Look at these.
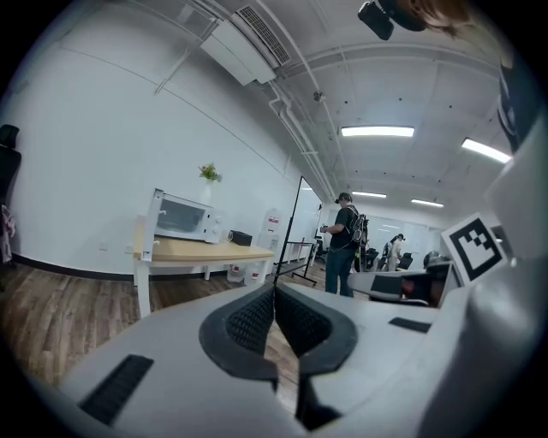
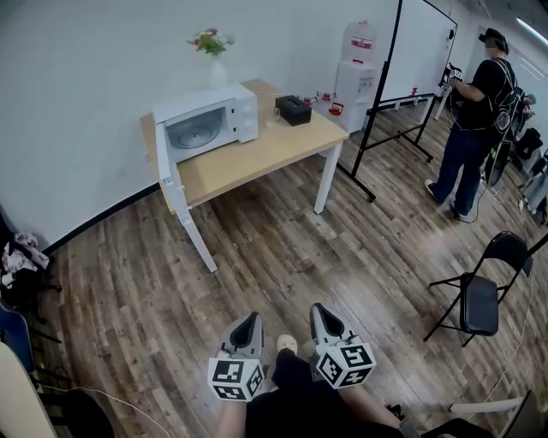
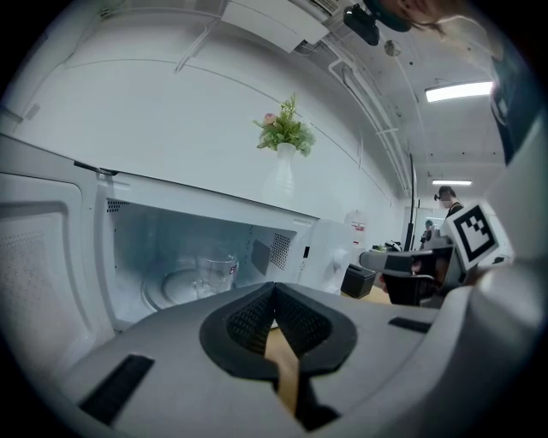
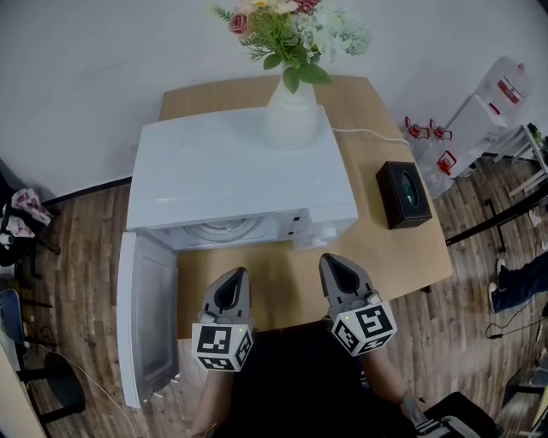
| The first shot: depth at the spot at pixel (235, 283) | 6.1 ft |
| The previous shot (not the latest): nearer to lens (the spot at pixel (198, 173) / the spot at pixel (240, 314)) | the spot at pixel (240, 314) |
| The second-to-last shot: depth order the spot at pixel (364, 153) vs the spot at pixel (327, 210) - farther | the spot at pixel (364, 153) |
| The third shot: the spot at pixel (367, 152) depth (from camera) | 6.8 ft |
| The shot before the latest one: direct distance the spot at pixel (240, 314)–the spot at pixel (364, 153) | 9.7 ft |
